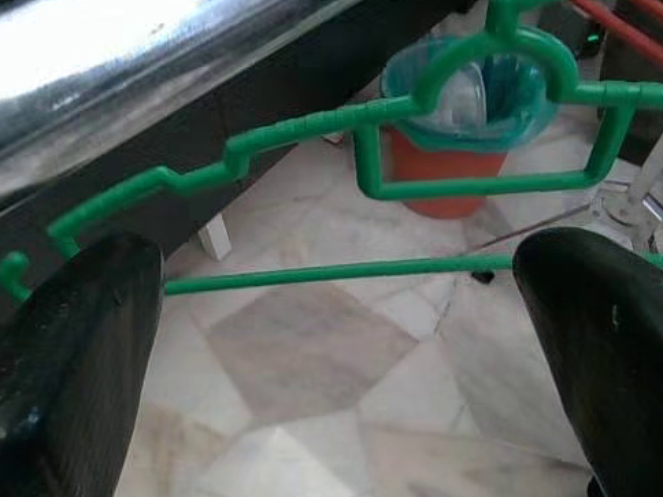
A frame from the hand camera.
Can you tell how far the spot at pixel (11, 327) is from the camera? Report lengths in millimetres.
65 millimeters
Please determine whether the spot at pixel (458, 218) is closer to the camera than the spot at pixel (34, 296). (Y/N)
N
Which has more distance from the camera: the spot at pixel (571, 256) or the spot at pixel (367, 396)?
The spot at pixel (367, 396)
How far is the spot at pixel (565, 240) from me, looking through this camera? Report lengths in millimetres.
92 millimeters
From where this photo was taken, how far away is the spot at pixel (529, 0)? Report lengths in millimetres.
110 millimeters
